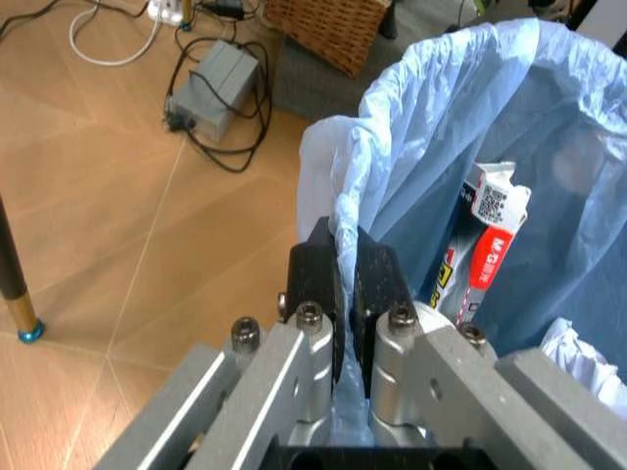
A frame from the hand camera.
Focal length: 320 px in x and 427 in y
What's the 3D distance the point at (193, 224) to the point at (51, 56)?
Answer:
approximately 52 cm
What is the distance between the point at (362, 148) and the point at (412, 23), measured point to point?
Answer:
approximately 122 cm
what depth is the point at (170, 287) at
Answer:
approximately 62 cm
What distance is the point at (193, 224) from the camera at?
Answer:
approximately 69 cm
